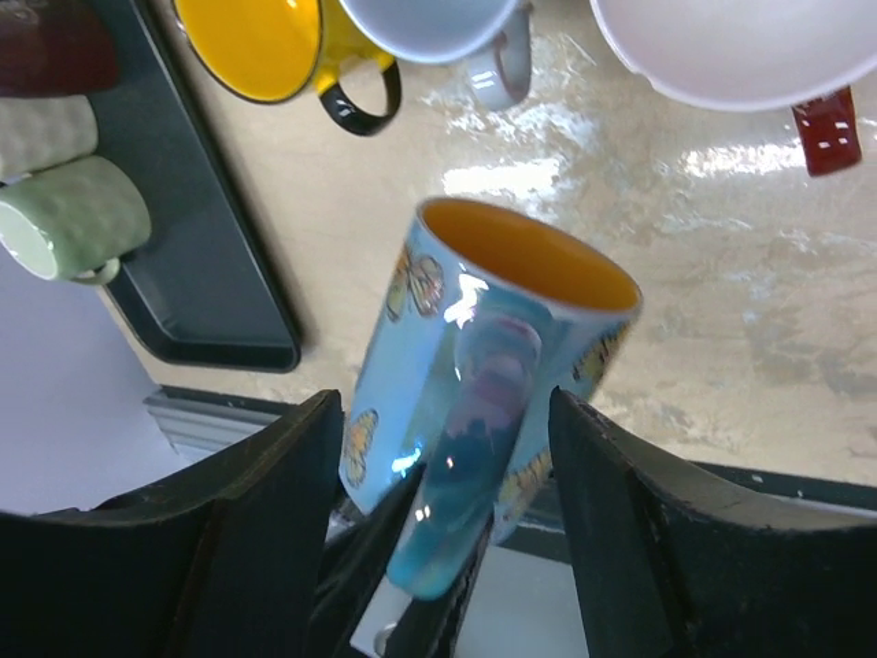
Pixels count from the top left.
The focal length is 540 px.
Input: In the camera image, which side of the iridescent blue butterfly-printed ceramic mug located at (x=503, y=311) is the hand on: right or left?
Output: Left
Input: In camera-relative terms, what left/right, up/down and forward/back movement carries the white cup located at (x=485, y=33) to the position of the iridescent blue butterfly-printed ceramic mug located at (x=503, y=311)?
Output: 0.2 centimetres right / 10.3 centimetres down / 4.4 centimetres back
